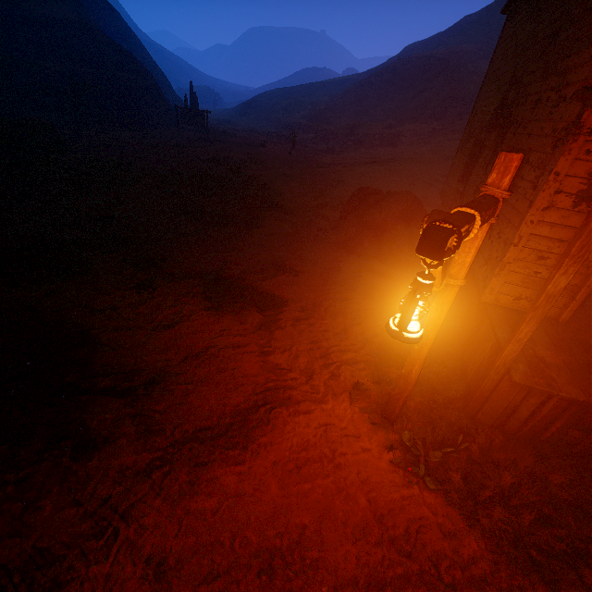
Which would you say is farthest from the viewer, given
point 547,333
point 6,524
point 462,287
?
point 462,287

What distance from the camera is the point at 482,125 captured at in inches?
364

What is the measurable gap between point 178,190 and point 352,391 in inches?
431

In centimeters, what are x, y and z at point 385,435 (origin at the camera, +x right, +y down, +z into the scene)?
(118, 184, 391)

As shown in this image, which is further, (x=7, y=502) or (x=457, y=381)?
(x=457, y=381)

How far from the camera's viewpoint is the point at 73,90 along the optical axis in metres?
18.8

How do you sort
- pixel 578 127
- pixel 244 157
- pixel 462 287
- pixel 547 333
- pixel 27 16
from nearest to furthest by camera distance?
pixel 578 127 < pixel 547 333 < pixel 462 287 < pixel 244 157 < pixel 27 16

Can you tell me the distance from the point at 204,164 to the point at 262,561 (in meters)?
18.0

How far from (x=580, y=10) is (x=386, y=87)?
38186mm

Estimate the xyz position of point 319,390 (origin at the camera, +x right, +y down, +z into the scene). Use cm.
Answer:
(35, 140, 438)

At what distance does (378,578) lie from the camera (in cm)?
269

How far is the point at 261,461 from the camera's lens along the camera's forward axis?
11.3 ft

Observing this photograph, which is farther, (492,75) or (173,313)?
(492,75)

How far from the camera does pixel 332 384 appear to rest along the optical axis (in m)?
4.55

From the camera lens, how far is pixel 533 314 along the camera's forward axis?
10.9ft

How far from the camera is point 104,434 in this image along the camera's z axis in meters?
3.48

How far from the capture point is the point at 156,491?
307 cm

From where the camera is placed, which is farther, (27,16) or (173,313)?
(27,16)

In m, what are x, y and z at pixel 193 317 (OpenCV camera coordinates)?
(-1.89, 0.40, 5.46)

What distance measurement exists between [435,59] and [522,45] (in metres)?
34.0

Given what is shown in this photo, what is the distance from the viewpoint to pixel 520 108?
6.17 m

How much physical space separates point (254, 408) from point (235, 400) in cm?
29

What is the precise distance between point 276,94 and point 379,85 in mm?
28164
